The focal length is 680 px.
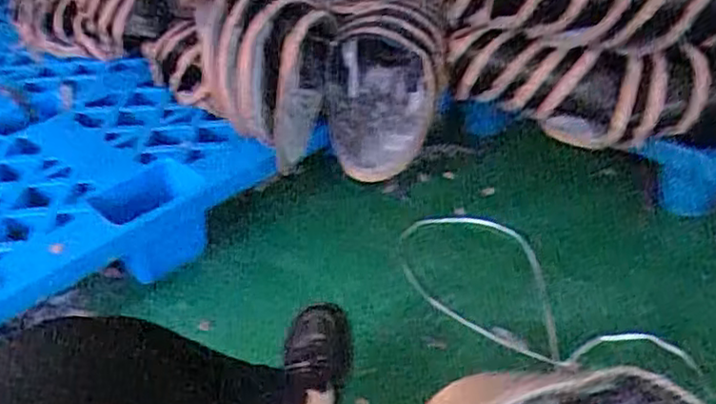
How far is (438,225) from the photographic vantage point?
44.69 inches

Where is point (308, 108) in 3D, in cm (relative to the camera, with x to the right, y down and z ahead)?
(-7.9, -15.1, 110.2)

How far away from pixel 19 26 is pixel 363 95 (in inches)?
36.10

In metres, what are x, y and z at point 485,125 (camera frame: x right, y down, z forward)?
(0.220, -0.133, 1.184)

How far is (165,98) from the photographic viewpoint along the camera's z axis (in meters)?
1.257

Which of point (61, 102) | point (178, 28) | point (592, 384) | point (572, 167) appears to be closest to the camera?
point (592, 384)

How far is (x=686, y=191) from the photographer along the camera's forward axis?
103.5 centimetres

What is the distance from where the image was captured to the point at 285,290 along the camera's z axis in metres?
1.107

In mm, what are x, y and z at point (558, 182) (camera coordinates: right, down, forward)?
(323, -31, 1101)

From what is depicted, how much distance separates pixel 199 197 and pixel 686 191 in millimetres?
741

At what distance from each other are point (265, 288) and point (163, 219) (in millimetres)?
196

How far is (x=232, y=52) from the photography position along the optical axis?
3.666 ft

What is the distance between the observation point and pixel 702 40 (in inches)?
41.02

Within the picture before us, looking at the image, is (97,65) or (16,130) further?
(97,65)

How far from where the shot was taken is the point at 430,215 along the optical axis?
3.762 feet

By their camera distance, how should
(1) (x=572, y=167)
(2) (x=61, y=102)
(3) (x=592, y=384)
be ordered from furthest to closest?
(2) (x=61, y=102)
(1) (x=572, y=167)
(3) (x=592, y=384)

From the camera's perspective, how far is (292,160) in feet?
3.704

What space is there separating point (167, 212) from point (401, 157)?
383 millimetres

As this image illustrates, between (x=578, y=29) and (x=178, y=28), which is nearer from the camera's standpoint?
(x=578, y=29)

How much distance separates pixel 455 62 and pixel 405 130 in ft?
0.463

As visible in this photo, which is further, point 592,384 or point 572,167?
point 572,167

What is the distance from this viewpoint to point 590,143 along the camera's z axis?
41.57 inches

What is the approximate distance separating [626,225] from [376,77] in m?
0.454
